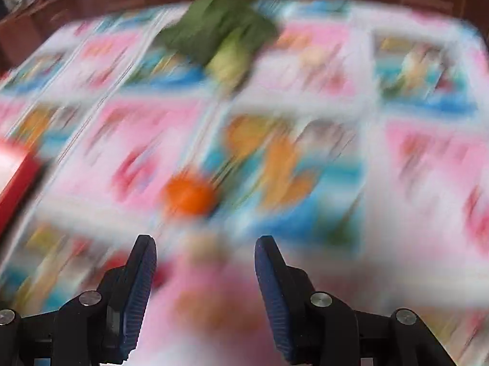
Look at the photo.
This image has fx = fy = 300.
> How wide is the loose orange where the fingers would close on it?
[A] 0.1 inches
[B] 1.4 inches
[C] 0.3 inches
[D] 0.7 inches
[B] 1.4 inches
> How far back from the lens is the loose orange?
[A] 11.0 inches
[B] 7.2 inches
[B] 7.2 inches
